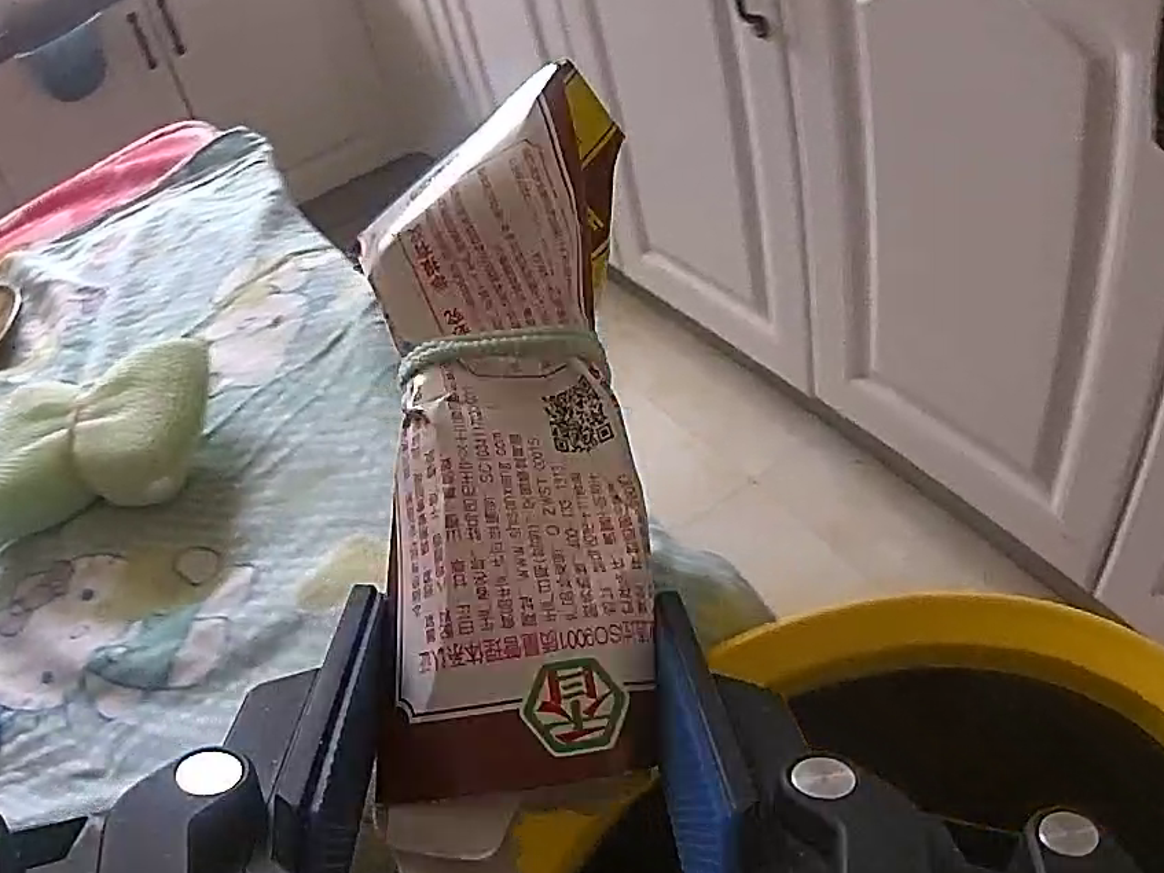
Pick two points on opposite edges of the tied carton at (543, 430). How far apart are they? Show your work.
Real size ~ 3.3 cm
Opposite edges: (399, 436), (626, 427)
Apparent size = sqrt((626 - 399)**2 + (436 - 427)**2) = 227 px
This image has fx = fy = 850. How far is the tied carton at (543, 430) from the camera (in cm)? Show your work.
Depth = focal length * real size / apparent size = 850 * 3.3 / 227 = 12.4 cm
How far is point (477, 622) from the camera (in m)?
0.107
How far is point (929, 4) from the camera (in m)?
0.510
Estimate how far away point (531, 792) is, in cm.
10.2
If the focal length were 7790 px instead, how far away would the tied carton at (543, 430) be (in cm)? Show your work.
Depth = focal length * real size / apparent size = 7790 * 3.3 / 227 = 113.2 cm
